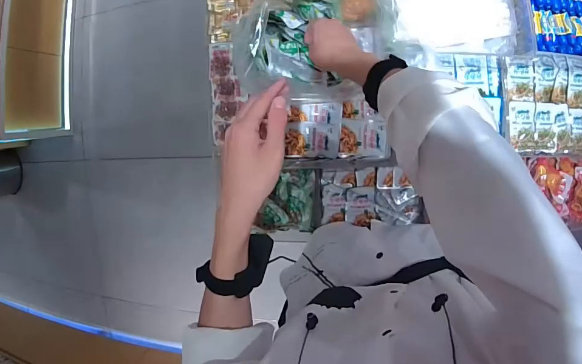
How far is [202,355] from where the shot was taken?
40.4cm

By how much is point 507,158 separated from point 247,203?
10.21 inches

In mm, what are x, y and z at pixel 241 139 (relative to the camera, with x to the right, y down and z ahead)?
(-52, -45, 386)

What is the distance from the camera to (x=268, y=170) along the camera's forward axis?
0.388 meters

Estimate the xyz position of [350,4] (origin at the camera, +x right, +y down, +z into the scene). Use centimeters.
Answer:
(12.1, -35.2, 67.2)

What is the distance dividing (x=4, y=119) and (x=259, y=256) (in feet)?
4.992

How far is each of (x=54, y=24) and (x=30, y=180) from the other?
99.9cm

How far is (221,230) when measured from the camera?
1.333ft

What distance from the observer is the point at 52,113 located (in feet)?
5.251

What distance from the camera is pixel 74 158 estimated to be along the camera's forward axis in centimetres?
184.4

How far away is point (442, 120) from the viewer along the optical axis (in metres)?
0.307

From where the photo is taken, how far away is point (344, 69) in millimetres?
439

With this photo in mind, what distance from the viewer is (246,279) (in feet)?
1.403

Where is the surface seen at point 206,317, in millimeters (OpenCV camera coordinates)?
(-102, 166, 425)

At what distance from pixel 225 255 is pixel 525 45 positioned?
0.617m

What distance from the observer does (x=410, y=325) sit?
1.170ft
